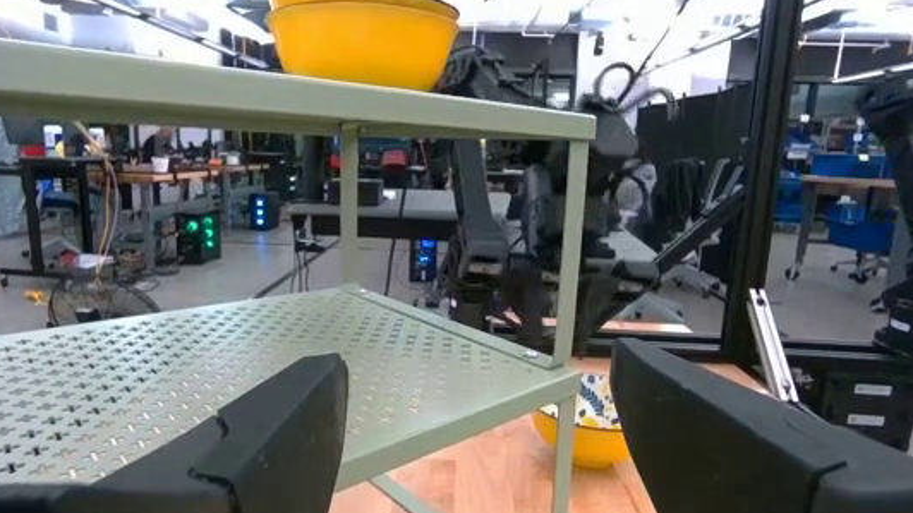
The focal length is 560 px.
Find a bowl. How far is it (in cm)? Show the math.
Pixel: (352, 42)
Endpoints: (271, 31), (449, 53)
Size in pixels = sqrt((449 - 271)**2 + (53 - 31)**2) = 179 px
True size ~ 10.7 cm
Depth = focal length * true size / size in pixels = 560 * 10.7 / 179 = 33.5 cm
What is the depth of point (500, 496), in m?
0.427
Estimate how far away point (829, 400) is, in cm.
70.4
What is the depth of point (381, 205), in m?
1.290
